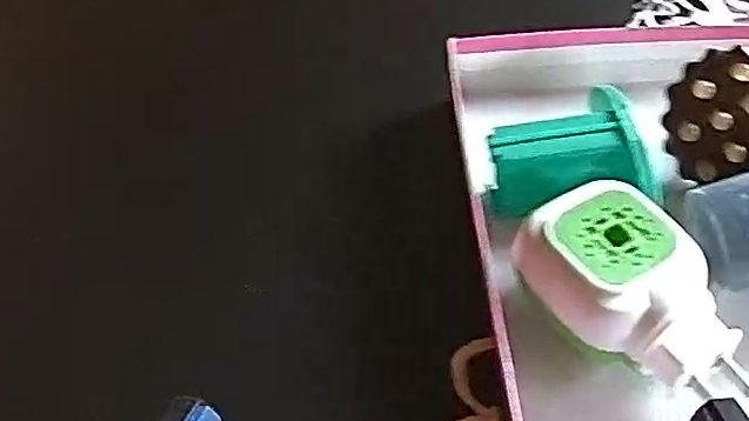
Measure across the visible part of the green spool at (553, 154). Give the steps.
Physical size ≈ 5.8 cm
Edges: (489, 162), (642, 143)
Size in pixels = √((642 - 489)² + (162 - 143)²) = 154 px
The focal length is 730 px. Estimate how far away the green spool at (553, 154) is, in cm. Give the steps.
Distance = focal length × physical size / size in pixels = 730 × 5.8 / 154 = 27.5 cm
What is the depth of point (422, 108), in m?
0.341
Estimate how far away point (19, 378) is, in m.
0.236
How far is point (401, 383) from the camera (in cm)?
23.9
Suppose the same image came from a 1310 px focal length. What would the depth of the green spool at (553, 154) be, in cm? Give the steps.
Distance = focal length × physical size / size in pixels = 1310 × 5.8 / 154 = 49.3 cm
